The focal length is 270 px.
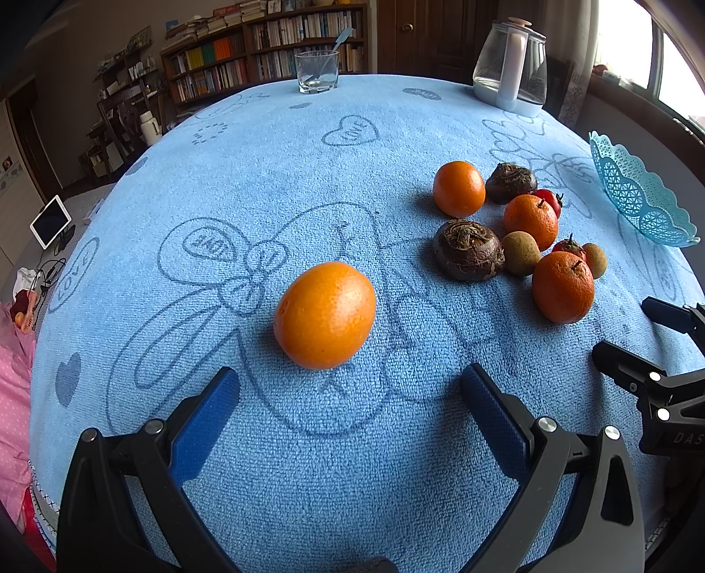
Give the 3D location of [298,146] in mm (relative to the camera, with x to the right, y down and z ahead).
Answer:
(-50, -140, 234)

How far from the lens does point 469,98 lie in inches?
14.34

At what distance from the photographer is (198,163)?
0.224 m

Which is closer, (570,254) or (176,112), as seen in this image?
(570,254)

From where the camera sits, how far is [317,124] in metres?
0.263

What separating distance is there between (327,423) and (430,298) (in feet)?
0.251

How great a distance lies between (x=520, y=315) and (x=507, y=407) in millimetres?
67

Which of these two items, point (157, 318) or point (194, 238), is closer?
point (157, 318)

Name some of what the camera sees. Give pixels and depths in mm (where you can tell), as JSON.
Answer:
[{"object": "clear kettle", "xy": [511, 61]}, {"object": "spoon", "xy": [343, 36]}, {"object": "lone orange", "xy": [325, 314], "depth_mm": 92}]

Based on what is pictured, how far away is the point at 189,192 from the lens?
19.6 cm

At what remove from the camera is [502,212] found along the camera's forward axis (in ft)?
0.576

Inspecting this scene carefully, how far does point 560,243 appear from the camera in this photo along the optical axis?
13.2 centimetres

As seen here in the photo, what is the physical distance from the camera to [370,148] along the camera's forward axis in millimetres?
228

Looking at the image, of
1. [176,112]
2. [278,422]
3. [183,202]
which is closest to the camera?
[278,422]

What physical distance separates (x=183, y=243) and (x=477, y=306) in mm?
185

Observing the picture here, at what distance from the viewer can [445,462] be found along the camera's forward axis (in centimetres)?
8.6

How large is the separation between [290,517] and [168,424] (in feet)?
0.186

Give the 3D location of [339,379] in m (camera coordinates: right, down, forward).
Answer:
(-0.004, 0.037, 0.108)
